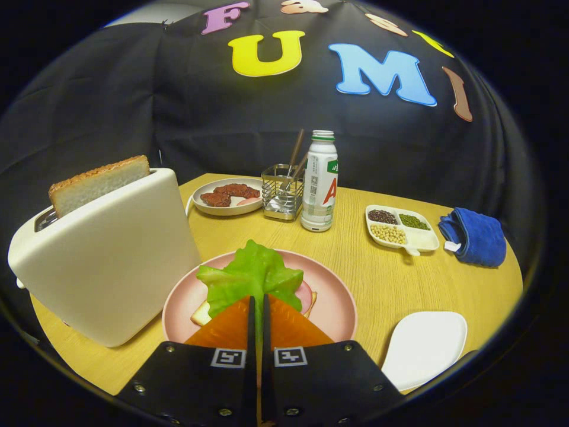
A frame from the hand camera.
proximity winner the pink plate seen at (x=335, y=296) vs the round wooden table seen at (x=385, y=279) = the pink plate
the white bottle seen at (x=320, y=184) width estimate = 5.6 cm
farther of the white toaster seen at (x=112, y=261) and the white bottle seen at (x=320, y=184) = the white bottle
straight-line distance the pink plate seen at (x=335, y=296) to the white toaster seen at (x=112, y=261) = 23.8 cm
